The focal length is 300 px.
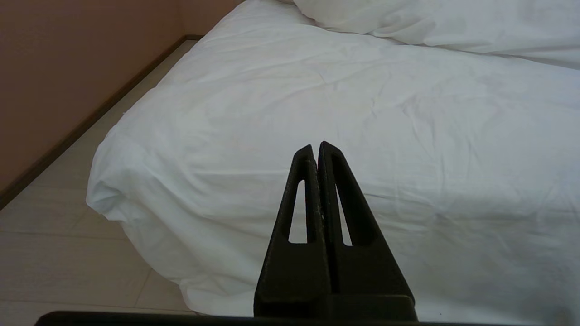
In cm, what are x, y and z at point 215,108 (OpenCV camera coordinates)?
(-9.4, -7.6, 38.0)

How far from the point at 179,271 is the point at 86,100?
1226 millimetres

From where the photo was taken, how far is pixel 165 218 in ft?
1.14

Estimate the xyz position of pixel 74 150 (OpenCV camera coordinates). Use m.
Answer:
(-0.862, -0.071, 1.191)

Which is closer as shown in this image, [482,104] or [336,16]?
[482,104]

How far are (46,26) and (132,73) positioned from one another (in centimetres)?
56.0

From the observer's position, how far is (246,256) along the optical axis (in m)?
0.39

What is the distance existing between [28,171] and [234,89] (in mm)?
1068

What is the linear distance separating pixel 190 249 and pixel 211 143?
0.14m

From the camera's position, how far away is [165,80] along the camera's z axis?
460 mm

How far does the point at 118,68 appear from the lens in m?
1.53

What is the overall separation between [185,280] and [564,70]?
2.416ft

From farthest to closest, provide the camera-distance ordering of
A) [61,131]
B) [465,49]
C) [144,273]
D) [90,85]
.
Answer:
[90,85] → [61,131] → [144,273] → [465,49]

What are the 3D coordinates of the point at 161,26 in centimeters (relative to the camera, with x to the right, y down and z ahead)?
(-84.2, -93.8, 195.6)

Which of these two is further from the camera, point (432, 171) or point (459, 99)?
point (459, 99)

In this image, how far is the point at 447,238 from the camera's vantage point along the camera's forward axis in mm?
344

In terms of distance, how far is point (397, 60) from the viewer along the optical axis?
54.2 centimetres

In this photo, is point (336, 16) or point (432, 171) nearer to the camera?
point (432, 171)

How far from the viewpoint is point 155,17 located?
1881mm

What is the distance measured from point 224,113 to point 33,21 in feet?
3.77

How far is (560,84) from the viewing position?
18.80 inches

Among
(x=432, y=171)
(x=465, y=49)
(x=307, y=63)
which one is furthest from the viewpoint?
(x=465, y=49)

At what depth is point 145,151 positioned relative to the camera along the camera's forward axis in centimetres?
34.0
